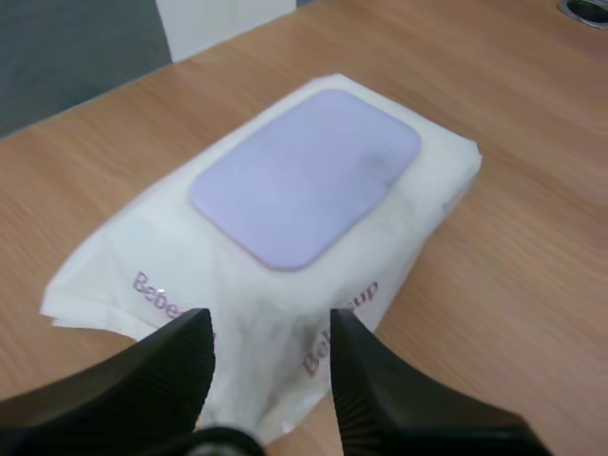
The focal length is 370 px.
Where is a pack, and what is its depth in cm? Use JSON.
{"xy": [276, 247], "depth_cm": 14.6}
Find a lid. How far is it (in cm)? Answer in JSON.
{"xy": [306, 175], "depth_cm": 16.5}
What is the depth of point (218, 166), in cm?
17.0
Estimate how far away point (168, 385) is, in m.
0.088
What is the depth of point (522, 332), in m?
0.219
